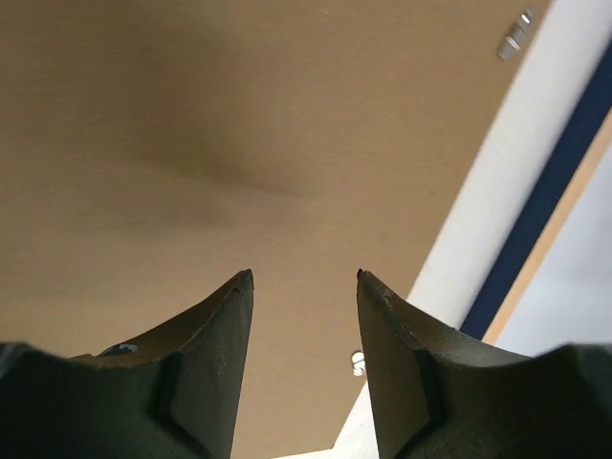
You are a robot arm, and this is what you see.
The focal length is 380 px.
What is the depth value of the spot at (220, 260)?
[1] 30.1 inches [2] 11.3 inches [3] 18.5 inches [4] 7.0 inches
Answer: [4] 7.0 inches
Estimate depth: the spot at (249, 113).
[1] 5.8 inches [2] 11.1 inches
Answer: [1] 5.8 inches
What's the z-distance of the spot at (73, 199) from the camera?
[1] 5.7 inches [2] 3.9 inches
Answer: [1] 5.7 inches
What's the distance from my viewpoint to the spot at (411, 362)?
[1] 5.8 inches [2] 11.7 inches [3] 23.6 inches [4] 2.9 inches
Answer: [4] 2.9 inches
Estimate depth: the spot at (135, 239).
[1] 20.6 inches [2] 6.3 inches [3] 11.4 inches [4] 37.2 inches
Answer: [2] 6.3 inches
